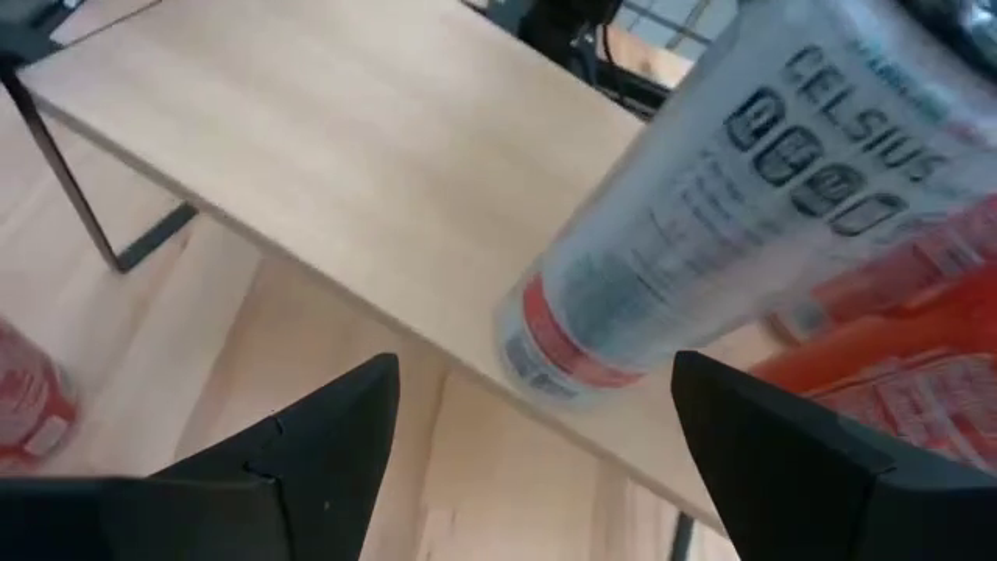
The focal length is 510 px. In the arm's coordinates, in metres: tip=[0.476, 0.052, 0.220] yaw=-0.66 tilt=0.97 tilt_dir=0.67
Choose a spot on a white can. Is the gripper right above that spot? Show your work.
White can: pixel (815, 148)
Spot straight below the gripper: (448, 455)
Gap right in the image ≈ 0.035 m
Gap up in the image ≈ 0.030 m
Image right, in the arm's axes = (cos(yaw), sin(yaw)) = (cos(-0.66), sin(-0.66)) = (0.790, -0.613)
Image up, in the arm's axes = (-sin(yaw), cos(yaw)) = (0.613, 0.790)
Move = gap right * image right + gap up * image up = 0.035 * (0.790, -0.613) + 0.030 * (0.613, 0.790) = (0.046, 0.002) m
New position = tip + move = (0.476, 0.052) + (0.046, 0.002) = (0.522, 0.054) m
Distance to move = sqrt(0.046^2 + 0.002^2) = 0.046 m
Lined up (within 0.02 m)? 0.046 >= 0.02, so no
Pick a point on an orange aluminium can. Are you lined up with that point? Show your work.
Orange aluminium can: pixel (36, 390)
Spot straight below the gripper: (448, 455)
Gap right in the image ≈ -0.165 m
Gap up in the image ≈ 0.034 m
Image right, in the arm's axes = (cos(yaw), sin(yaw)) = (cos(-0.66), sin(-0.66)) = (0.790, -0.613)
Image up, in the arm's axes = (-sin(yaw), cos(yaw)) = (0.613, 0.790)
Move = gap right * image right + gap up * image up = -0.165 * (0.790, -0.613) + 0.034 * (0.613, 0.790) = (-0.110, 0.128) m
New position = tip + move = (0.476, 0.052) + (-0.110, 0.128) = (0.366, 0.180) m
Distance to move = sqrt((-0.110)^2 + 0.128^2) = 0.169 m
Lined up (within 0.02 m)? 0.169 >= 0.02, so no
